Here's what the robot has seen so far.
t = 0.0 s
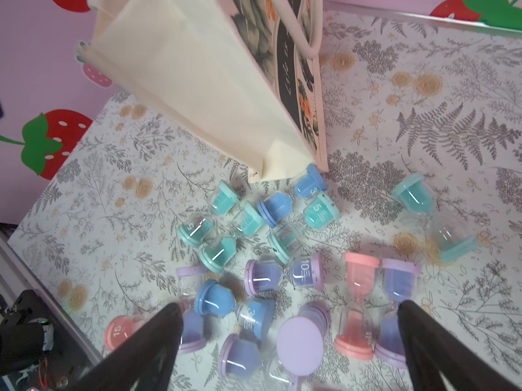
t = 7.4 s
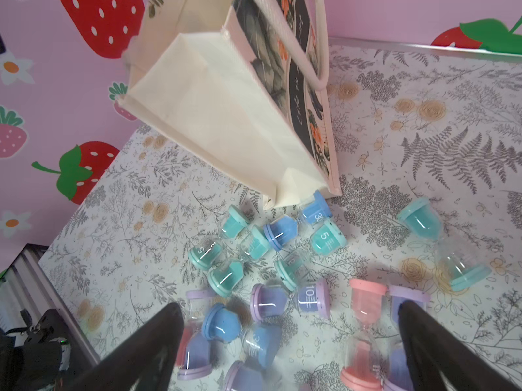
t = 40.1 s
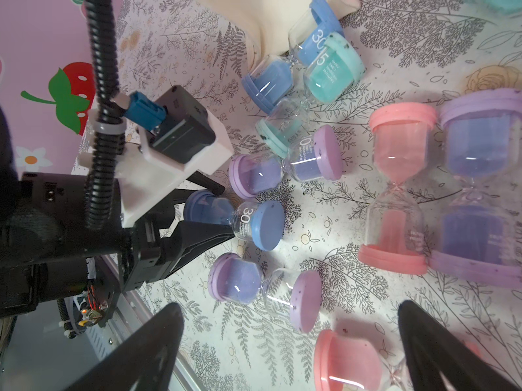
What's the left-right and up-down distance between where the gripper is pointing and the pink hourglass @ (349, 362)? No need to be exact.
Just 4 cm right and 8 cm down.
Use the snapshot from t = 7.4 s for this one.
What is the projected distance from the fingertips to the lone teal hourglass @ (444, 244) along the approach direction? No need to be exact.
16 cm forward.
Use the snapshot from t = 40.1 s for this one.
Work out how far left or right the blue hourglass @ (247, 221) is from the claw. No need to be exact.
Probably 4 cm left.
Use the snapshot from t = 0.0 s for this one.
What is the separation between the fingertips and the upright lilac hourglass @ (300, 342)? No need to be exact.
About 13 cm from the upright lilac hourglass @ (300, 342).
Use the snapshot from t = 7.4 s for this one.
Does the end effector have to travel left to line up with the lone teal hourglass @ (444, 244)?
No.
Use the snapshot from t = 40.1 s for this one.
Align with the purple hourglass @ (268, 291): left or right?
Should be left.
